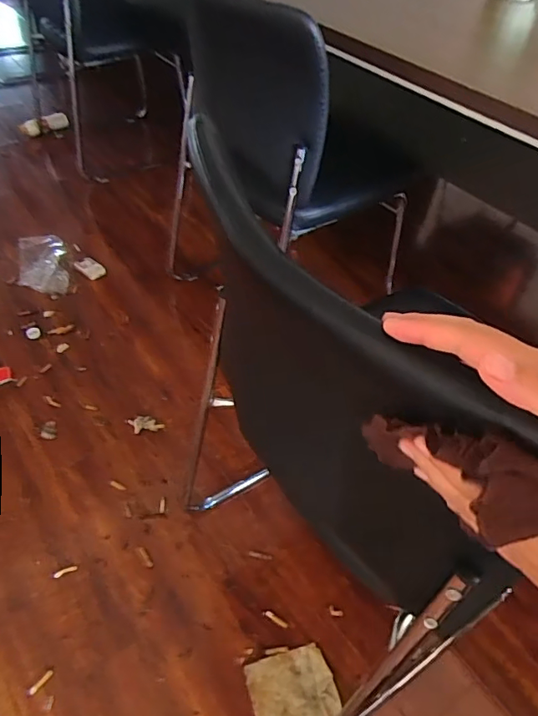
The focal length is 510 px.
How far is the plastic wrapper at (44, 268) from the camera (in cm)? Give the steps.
Opposite edges: (51, 234), (51, 295)
Actual size ~ 18.3 cm
Apparent size = 295 - 234 = 61 px
Depth = focal length * actual size / apparent size = 510 * 18.3 / 61 = 153.0 cm
